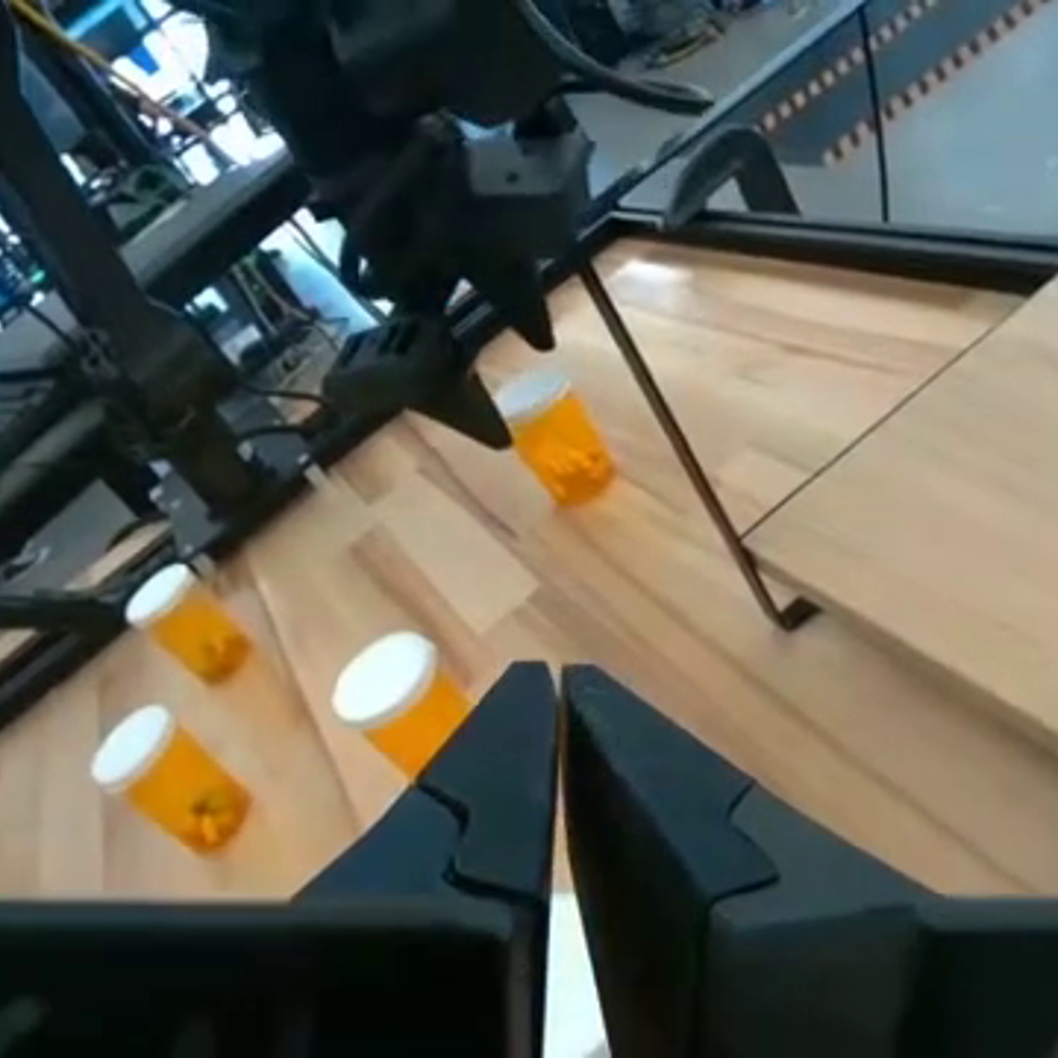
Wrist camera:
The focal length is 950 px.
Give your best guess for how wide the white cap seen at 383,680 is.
about 4.4 cm
